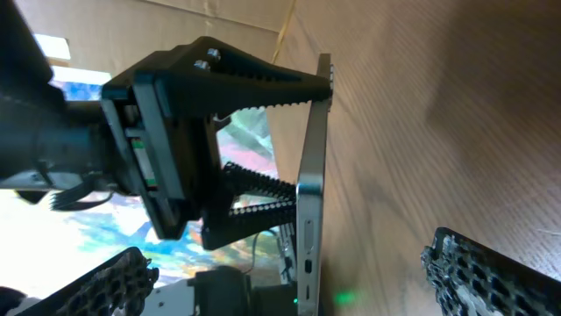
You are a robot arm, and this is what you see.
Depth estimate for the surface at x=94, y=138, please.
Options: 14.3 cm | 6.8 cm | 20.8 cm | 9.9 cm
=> 14.3 cm
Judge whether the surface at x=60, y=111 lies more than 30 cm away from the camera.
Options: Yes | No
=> No
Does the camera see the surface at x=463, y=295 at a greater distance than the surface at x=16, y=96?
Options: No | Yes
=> No
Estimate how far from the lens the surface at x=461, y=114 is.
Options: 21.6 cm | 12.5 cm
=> 21.6 cm
